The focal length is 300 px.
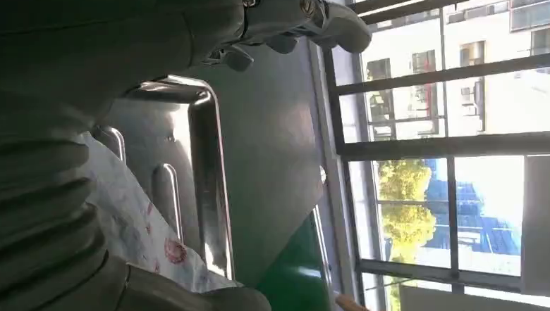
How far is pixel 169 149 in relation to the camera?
0.217 meters

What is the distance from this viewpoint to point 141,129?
0.648ft

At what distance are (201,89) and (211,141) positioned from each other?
1.66 inches

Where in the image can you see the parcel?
(139, 226)

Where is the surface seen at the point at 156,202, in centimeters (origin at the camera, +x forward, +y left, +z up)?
(20.4, 8.0, -3.2)

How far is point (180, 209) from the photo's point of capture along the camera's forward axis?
0.221 metres

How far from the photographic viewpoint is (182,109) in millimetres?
228

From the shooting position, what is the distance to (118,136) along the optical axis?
182 millimetres

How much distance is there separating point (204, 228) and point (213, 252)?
22 millimetres

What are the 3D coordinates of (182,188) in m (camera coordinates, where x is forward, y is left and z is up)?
(0.225, 0.068, -0.024)

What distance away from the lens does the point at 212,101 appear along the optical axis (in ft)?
0.804

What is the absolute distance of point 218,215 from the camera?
9.55 inches

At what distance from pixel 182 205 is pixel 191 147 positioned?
45 millimetres

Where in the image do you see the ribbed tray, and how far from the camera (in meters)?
(209, 173), 0.240 meters

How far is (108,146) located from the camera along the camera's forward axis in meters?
0.177
